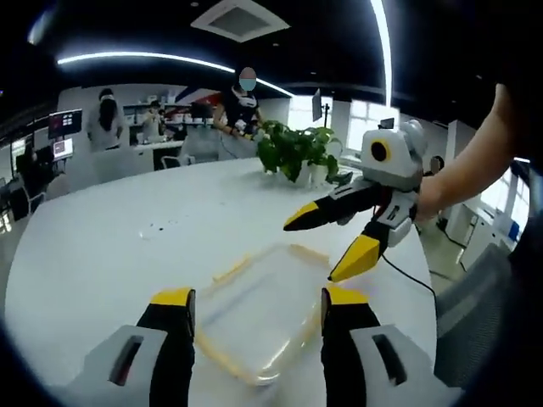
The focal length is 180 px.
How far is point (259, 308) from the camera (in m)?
0.218
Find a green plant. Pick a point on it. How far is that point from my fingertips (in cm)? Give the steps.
Where the fingertips would meet: pixel (263, 275), depth ≈ 12.4 cm
Green plant: pixel (283, 152), depth ≈ 67.8 cm
Forward = object depth - fingertip depth = 67.8 - 12.4 = 55.4 cm
Right of the fingertips ≈ 6.7 cm
Down from the fingertips ≈ -25.8 cm
Straight-line distance = √(forward² + right² + down²) = √(55.4² + 6.7² + (-25.8)²) = 61.5 cm
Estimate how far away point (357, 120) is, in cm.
471.3
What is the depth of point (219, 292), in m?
0.234
